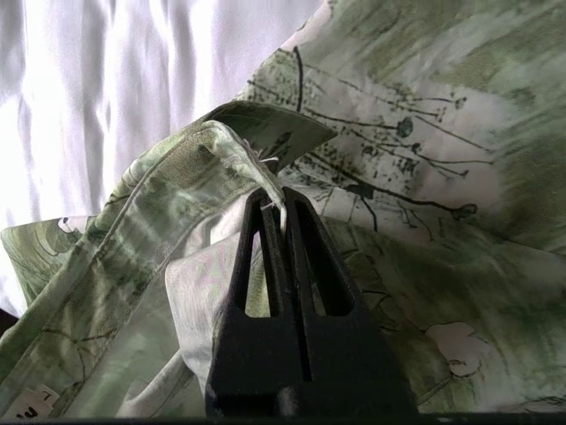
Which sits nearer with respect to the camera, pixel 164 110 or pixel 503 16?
pixel 503 16

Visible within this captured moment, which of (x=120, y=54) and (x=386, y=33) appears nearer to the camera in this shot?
(x=386, y=33)

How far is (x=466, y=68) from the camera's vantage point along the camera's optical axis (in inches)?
5.92

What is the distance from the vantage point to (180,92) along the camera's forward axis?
201 millimetres

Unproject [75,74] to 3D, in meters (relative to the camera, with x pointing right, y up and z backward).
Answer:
(-0.129, 0.085, -0.221)

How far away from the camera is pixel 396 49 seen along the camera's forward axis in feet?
0.513

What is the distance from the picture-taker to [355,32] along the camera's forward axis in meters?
0.158

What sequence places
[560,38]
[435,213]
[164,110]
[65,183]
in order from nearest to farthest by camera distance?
[560,38] < [435,213] < [164,110] < [65,183]

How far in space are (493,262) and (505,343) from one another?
1.57 inches

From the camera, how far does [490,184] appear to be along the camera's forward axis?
0.162 m

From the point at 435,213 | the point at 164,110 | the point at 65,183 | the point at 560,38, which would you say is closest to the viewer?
the point at 560,38

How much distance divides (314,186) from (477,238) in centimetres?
7.5

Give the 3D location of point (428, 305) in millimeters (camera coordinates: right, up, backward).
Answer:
(67, -43, -182)

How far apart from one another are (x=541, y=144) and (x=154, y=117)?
18.6cm

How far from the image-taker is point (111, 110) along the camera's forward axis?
0.725 feet

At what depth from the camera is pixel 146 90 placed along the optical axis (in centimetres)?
20.9

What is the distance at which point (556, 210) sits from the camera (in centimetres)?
15.5

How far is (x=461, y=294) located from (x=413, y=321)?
27 millimetres

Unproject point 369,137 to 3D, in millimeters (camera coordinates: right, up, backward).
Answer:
(38, 33, -171)

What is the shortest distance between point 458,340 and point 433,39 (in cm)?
13.3

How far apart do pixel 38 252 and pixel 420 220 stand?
279 millimetres

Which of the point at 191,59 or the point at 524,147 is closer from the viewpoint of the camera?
the point at 524,147

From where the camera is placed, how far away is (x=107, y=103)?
22.1 centimetres
